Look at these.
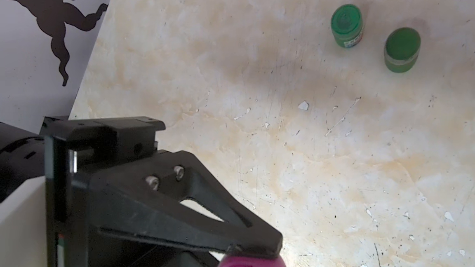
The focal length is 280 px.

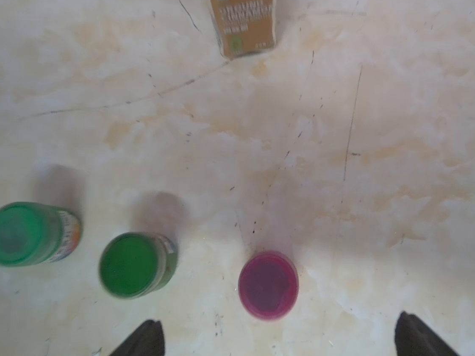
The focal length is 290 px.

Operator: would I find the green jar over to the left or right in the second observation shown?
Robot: left
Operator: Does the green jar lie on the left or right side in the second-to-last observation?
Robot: right
